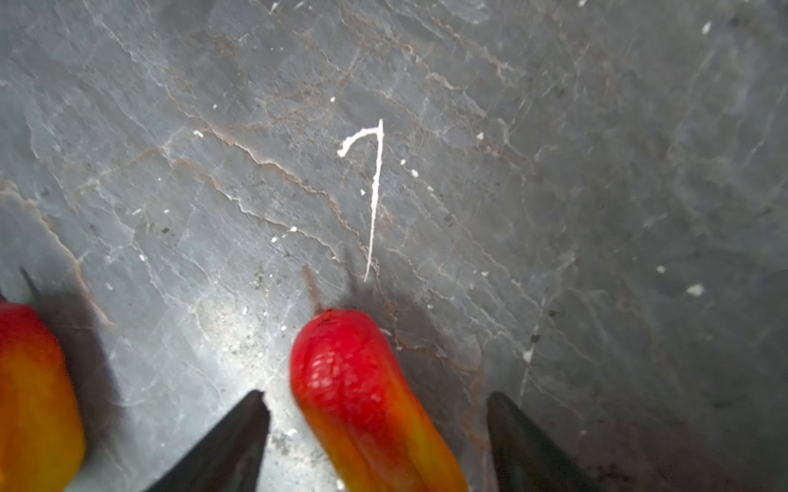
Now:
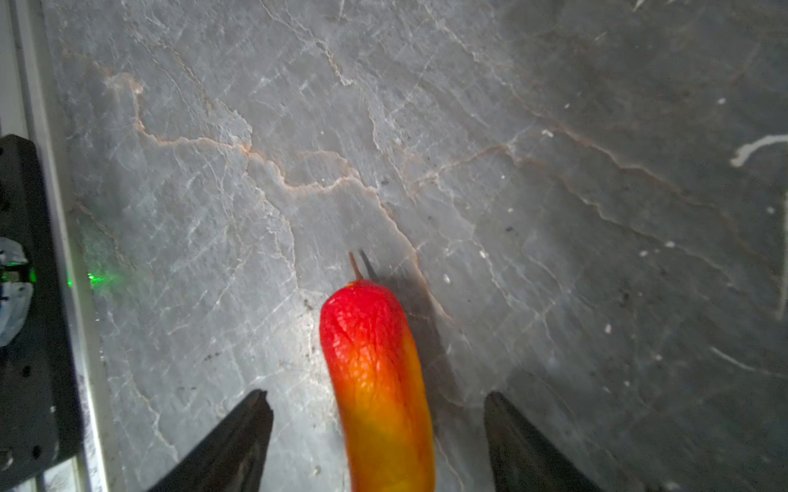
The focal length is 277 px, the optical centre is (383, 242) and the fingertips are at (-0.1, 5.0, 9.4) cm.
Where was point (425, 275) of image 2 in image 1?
[88, 285]
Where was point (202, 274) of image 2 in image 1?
out of view
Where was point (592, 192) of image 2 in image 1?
[235, 188]
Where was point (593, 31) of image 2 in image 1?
[237, 32]
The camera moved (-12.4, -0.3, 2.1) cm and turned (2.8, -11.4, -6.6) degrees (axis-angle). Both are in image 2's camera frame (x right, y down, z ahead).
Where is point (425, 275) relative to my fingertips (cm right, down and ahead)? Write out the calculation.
Match in image 1: (88, 285)
Lens distortion: small
With the camera's turn undone = (88, 285) rotated by (-2.8, 11.4, 6.6) degrees = (182, 265)
Disparity in x = 182 − 425 = -243 px
Pixels from centre = 182 − 383 = -201 px
Depth = (focal length × move right − pixels from centre × move ahead) ÷ disparity = (277 × (-12.4) − (-201) × 2.1) ÷ (-243) = (-3434.8 − (-422.1)) ÷ (-243) = -3012.7 ÷ (-243) = 12.4 cm
Right of the camera = (x − centre x) × depth ÷ focal length = (425 − 383) × 12.4 ÷ 277 = 1.9 cm
Down from the camera = (y − centre y) × depth ÷ focal length = (275 − 242) × 12.4 ÷ 277 = 1.5 cm
Offset = (right, down, depth) − fingertips = (1.9, 1.5, 12.4) − (-0.1, 5.0, 9.4) = (2.0, -3.5, 3.0) cm
Between the fingers? no
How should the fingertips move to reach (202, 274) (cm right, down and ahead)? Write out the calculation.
Match in image 1: out of view, so can't triangulate
Depth ≈ 15.0 cm
Right of the camera = (x − centre x) × depth ÷ focal length = (202 − 383) × 15.0 ÷ 277 = -9.8 cm
Down from the camera = (y − centre y) × depth ÷ focal length = (274 − 242) × 15.0 ÷ 277 = 1.7 cm
Offset = (right, down, depth) − fingertips = (-9.8, 1.7, 15.0) − (-0.1, 5.0, 9.4) = (-9.7, -3.3, 5.6) cm
Between the fingers? no
